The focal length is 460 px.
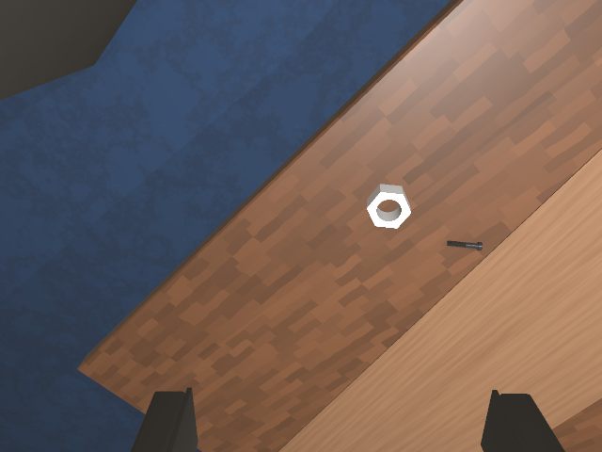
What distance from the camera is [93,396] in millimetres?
1592

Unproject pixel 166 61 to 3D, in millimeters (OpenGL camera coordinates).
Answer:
(-292, 355, -996)

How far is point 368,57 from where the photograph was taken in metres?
0.942

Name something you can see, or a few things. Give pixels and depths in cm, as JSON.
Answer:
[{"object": "nut", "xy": [392, 216], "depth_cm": 39.6}, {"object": "bolt", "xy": [466, 245], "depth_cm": 40.5}]

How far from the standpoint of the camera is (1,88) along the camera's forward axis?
72.6cm

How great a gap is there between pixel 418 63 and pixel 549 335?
0.966 feet

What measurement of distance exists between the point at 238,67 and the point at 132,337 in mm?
658

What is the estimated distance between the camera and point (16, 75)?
73.8 centimetres

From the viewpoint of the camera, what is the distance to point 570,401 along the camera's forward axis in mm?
486

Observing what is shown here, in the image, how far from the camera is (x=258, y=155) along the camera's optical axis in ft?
3.535

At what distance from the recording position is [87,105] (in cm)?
106.7

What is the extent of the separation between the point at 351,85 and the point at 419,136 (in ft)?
2.118

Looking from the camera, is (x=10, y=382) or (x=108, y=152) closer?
(x=108, y=152)

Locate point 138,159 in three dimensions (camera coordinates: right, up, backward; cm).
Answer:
(-39.5, 16.1, -112.0)

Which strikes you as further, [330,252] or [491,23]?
[330,252]

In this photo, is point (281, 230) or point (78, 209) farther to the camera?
point (78, 209)

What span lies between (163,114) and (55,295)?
2.302ft

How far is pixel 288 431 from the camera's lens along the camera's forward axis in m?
0.568
